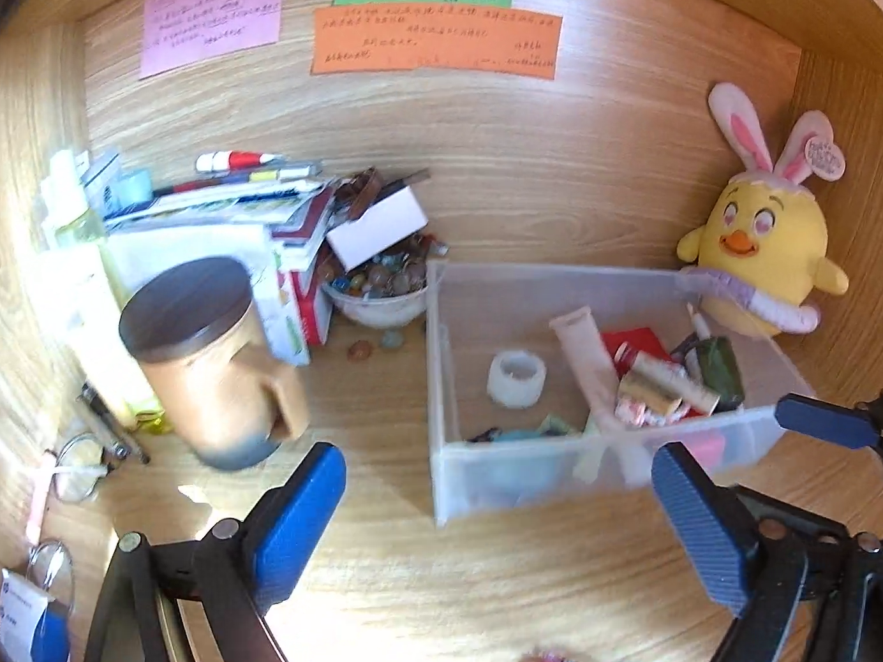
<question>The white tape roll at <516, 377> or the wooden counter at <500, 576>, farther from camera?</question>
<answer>the white tape roll</answer>
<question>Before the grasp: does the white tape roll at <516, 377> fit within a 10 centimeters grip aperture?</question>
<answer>Yes</answer>
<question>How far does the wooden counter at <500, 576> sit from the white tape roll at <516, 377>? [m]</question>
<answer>Just about 0.141 meters.</answer>
